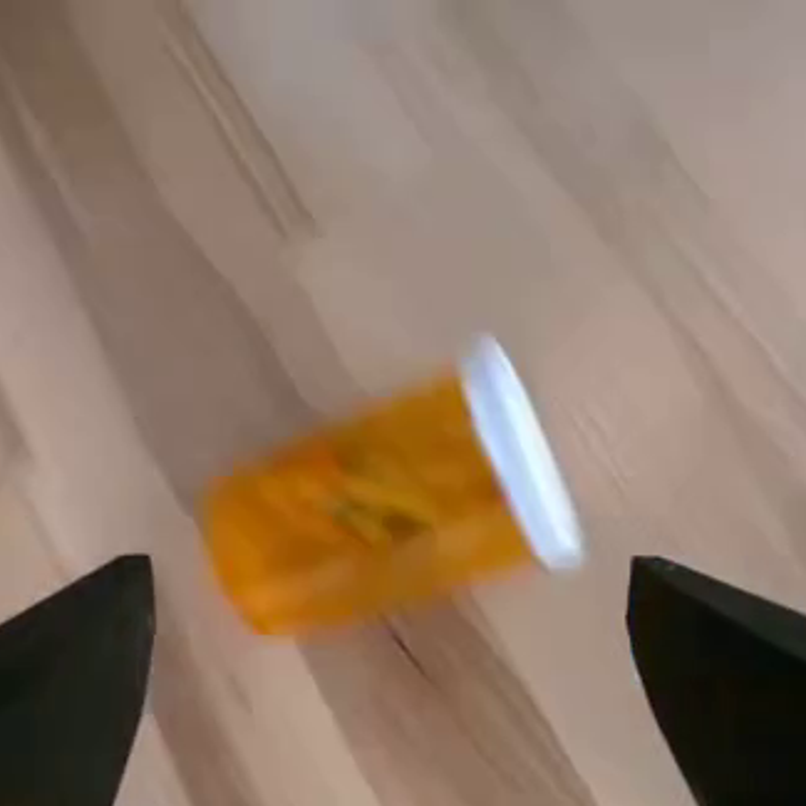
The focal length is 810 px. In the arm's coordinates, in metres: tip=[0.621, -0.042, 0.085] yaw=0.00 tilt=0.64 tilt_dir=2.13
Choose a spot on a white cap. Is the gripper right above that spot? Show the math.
White cap: at (514, 437)
Spot straight below the gripper: (476, 587)
Offset right in the picture ≈ 0.011 m
Offset up in the picture ≈ 0.025 m
Picture right, in the arm's axes = (cos(yaw), sin(yaw)) = (cos(0.00), sin(0.00)) = (1.000, 0.000)
Picture up, in the arm's axes = (-sin(yaw), cos(yaw)) = (0.000, 1.000)
Move = offset right * picture right + offset up * picture up = 0.011 * (1.000, 0.000) + 0.025 * (0.000, 1.000) = (0.011, 0.025) m
Target = tip + move = (0.621, -0.042) + (0.011, 0.025) = (0.632, -0.017) m
Distance to move = sqrt(0.011^2 + 0.025^2) = 0.027 m
Lined up (within 0.02 m)? 0.027 >= 0.02, so no
